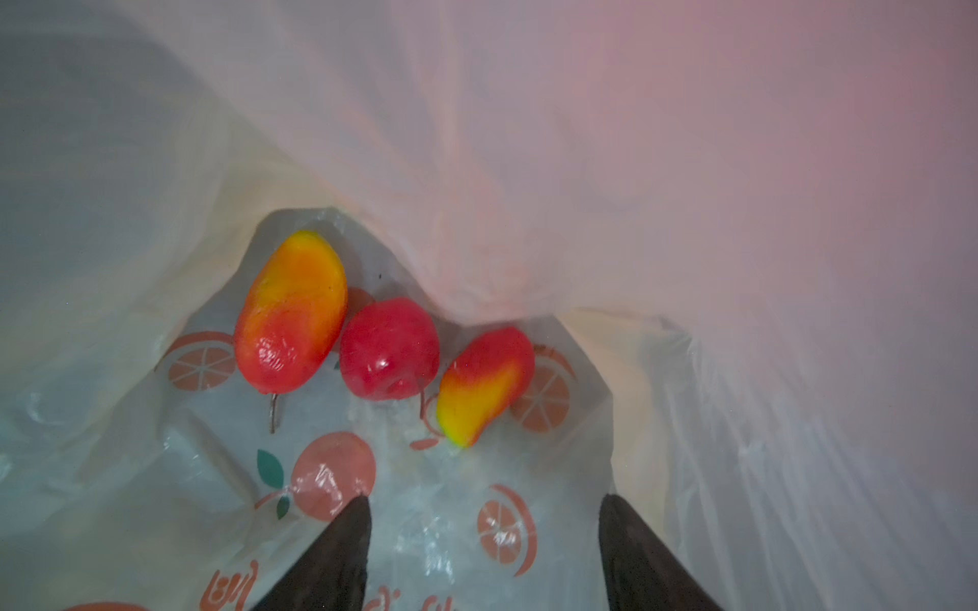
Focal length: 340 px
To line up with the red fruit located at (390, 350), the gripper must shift left.
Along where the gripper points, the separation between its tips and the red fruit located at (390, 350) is 10.7 centimeters.
